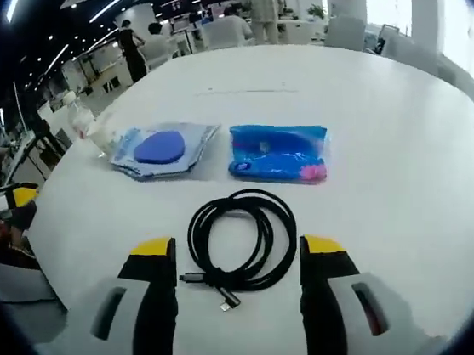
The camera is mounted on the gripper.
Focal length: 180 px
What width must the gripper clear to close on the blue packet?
73 mm
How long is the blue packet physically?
121 mm
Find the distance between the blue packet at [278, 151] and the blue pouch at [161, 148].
194 mm
